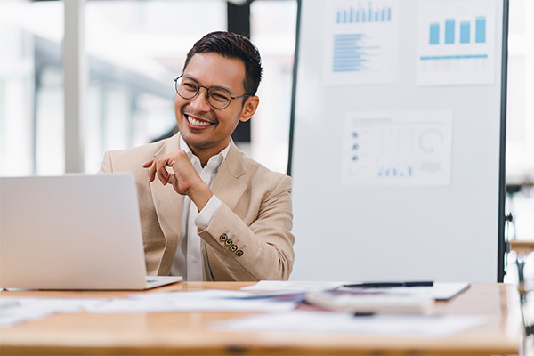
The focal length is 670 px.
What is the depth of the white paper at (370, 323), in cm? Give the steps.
Edges: (226, 321), (477, 326)
Real size across the line of sight ≈ 35.9 cm
Size in the image = sqrt((477 - 226)^2 + (326 - 321)^2) = 251 px
Depth = focal length * real size / size in the image = 670 * 35.9 / 251 = 95.8 cm
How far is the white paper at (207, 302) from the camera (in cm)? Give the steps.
Edges: (106, 301), (299, 301)
Real size across the line of sight ≈ 34.2 cm
Size in the image = 299 - 106 = 193 px
Depth = focal length * real size / size in the image = 670 * 34.2 / 193 = 118.7 cm
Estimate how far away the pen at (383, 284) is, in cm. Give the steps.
Edges: (343, 286), (433, 283)
Real size across the line of sight ≈ 18.6 cm
Size in the image = sqrt((433 - 343)^2 + (286 - 283)^2) = 90 px
Depth = focal length * real size / size in the image = 670 * 18.6 / 90 = 138.5 cm
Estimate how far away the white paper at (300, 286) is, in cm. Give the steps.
Edges: (246, 286), (339, 286)
Real size across the line of sight ≈ 19.8 cm
Size in the image = 339 - 246 = 93 px
Depth = focal length * real size / size in the image = 670 * 19.8 / 93 = 142.6 cm
